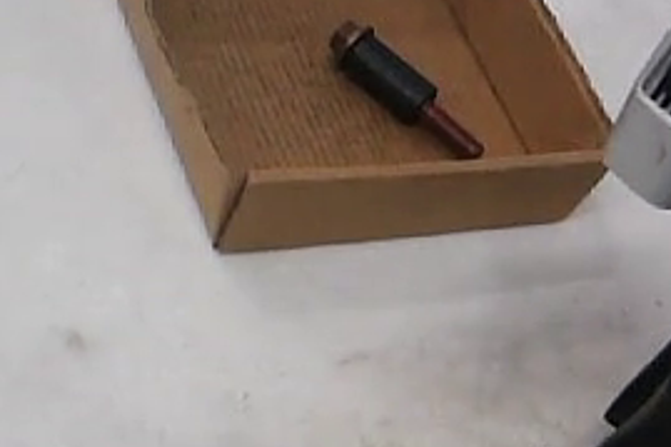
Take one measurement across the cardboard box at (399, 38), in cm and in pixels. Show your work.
Real size ~ 17.0 cm
Opposite edges: (140, 61), (558, 24)
Apparent size = sqrt((558 - 140)**2 + (61 - 24)**2) = 420 px
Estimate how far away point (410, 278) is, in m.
0.448
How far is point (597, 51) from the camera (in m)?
0.564
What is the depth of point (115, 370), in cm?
38.3
